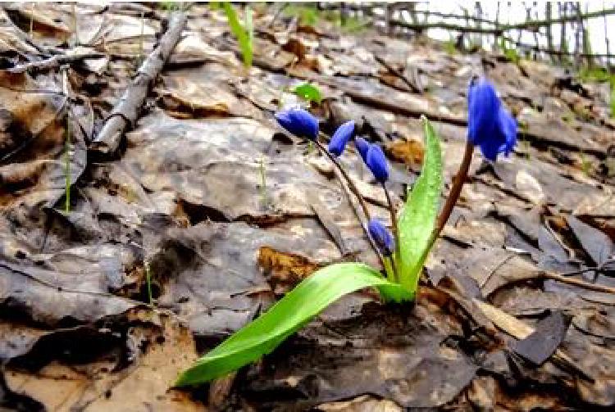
What width must the gripper clear to close on the blue flower at (489, 121)? Answer: roughly 1.0 cm
What length does the blue flower at (489, 121) have? Answer: roughly 1.7 cm
Based on this photo, what's the distance between the thin stem at (360, 200) and the green leaf at (284, 319)? Answer: roughly 5.0 cm
In this image, which is closer: the green leaf at (284, 319) or the thin stem at (360, 200)? Answer: the green leaf
